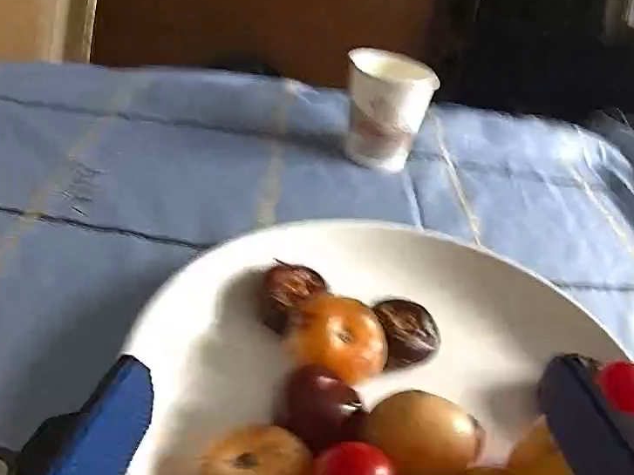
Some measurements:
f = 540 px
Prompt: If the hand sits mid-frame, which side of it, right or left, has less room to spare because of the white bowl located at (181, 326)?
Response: left

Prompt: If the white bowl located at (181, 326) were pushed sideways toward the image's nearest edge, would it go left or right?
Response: left

